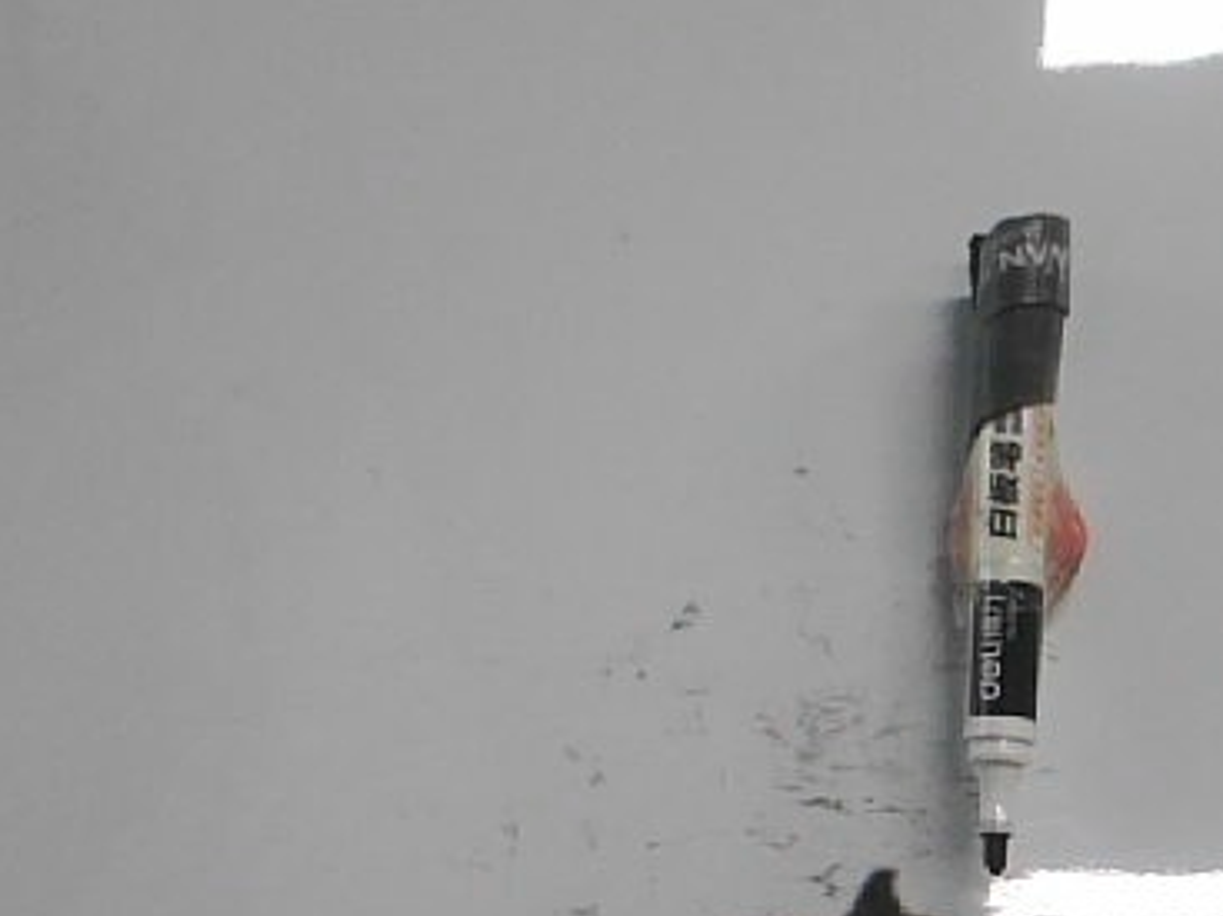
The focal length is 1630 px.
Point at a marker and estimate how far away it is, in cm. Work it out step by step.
Position in the image: (1014, 504)
Endpoints: (1018, 218), (1018, 791)
Size in pixels = 791 − 218 = 573 px
Actual size ≈ 11.9 cm
Distance from the camera = focal length × actual size ÷ size in pixels = 1630 × 11.9 ÷ 573 = 33.9 cm
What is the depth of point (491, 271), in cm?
36.7
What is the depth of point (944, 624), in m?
0.353
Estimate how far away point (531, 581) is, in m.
0.355
